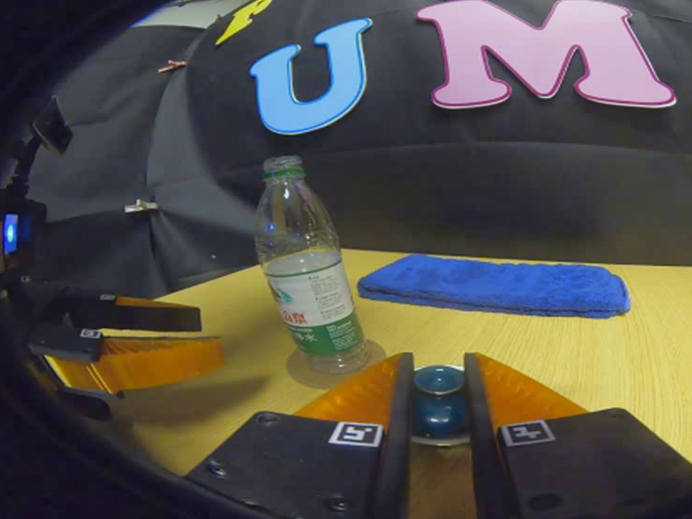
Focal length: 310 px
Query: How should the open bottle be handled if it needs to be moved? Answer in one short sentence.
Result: Keep it upright and grip it gently so that nothing spills out of the open top.
Query: Out of the spot at pixel <227, 426> and the teacup @ <435, 425>, which is closer in?
Result: the teacup @ <435, 425>
Query: distance between the towel @ <491, 283> and the teacup @ <435, 425>? A rough figure will do. Say it as you would aloud.
Result: thirty-four centimetres
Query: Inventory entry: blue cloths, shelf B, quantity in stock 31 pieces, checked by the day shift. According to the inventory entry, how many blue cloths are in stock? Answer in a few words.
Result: 31 pieces
Query: camera to the spot at pixel <352, 319> distance pls
A rough figure will do. Say it as you would aloud.
Result: twenty-five centimetres
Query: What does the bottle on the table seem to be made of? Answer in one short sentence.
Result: The bottle seems to be made of clear plastic.
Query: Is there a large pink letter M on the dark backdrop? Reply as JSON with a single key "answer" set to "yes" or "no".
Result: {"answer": "yes"}
Query: The bottle @ <303, 279> vs the towel @ <491, 283>: is the first one nearer the camera? Return a boolean.
Result: true
